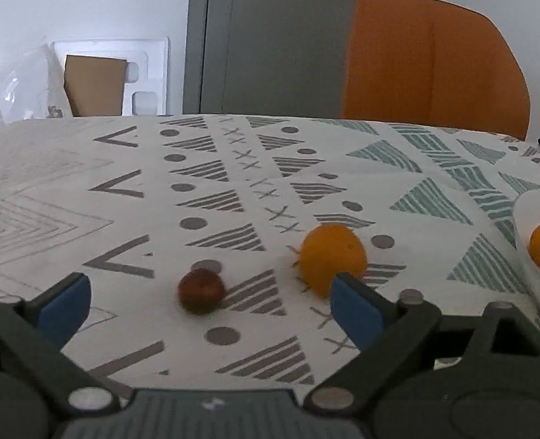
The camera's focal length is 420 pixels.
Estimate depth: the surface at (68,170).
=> ~32 centimetres
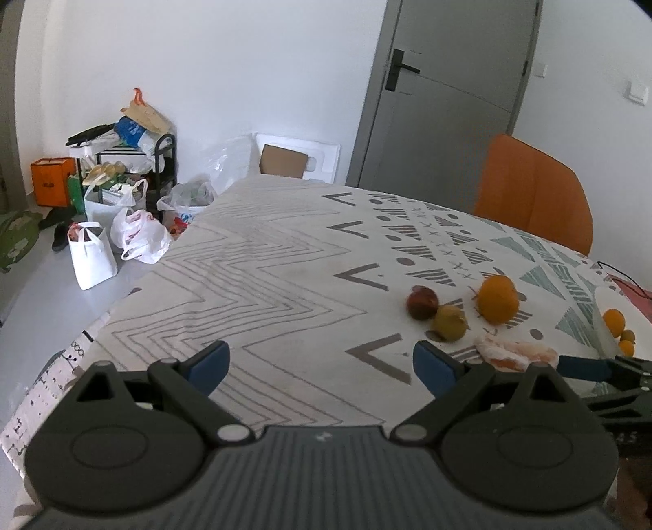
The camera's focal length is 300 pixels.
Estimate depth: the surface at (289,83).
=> ~133 centimetres
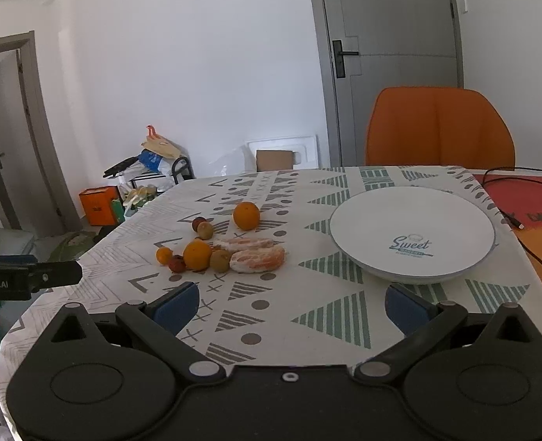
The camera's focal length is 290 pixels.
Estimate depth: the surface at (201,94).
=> ~183 centimetres
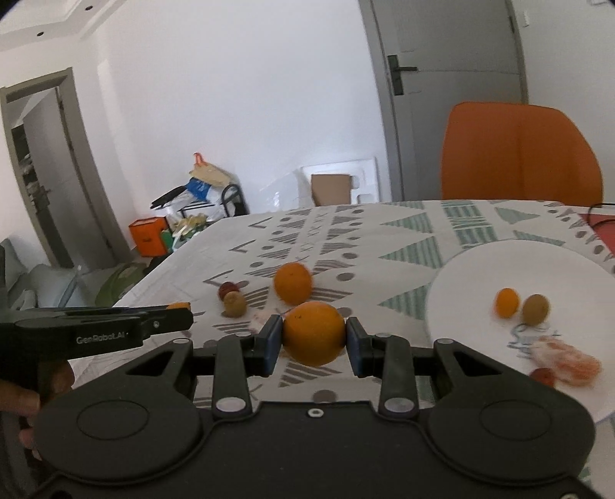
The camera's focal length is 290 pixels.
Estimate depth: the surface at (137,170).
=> ~210 centimetres
